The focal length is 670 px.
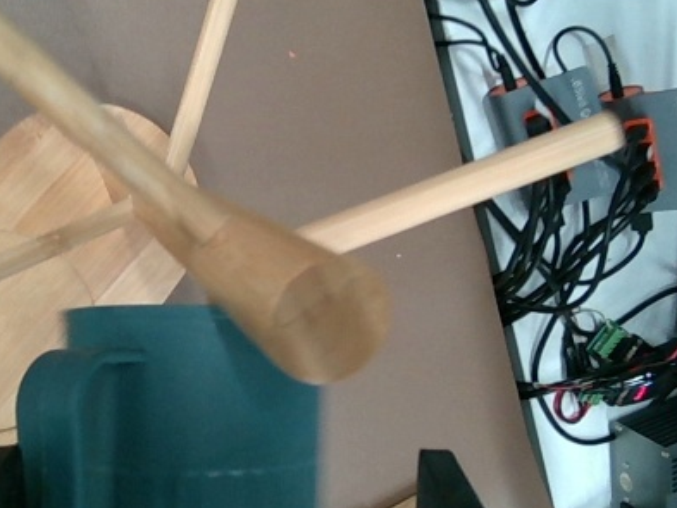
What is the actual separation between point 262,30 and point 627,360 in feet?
1.30

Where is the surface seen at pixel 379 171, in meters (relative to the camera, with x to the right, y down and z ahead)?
(0.027, -0.056, 0.454)

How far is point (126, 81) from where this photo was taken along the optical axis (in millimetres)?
370

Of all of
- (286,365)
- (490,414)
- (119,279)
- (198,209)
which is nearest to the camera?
(286,365)

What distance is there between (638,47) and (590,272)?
0.18 meters

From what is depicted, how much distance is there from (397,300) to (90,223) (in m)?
0.22

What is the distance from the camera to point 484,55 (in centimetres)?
47.8

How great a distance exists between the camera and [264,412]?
0.14 metres

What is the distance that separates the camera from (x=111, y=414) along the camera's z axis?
139 mm

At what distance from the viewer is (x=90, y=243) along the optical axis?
375mm

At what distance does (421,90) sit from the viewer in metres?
0.46

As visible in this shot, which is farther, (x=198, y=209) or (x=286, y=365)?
(x=198, y=209)

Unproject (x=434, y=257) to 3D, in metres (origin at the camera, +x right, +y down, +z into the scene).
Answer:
(0.067, 0.002, 0.487)

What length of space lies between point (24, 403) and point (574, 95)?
41.3cm

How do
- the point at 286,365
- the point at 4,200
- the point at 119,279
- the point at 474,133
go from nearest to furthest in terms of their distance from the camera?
the point at 286,365 → the point at 4,200 → the point at 119,279 → the point at 474,133

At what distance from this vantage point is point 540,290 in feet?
1.72

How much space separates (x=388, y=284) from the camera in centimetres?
47.5

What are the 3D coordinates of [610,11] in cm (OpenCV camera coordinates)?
(20.2, -18.3, 51.9)

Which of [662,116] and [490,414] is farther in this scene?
[490,414]

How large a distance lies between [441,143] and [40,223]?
0.883 ft

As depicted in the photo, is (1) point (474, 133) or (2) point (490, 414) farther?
(2) point (490, 414)

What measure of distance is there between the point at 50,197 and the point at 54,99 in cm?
20.0

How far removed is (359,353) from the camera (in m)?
0.13
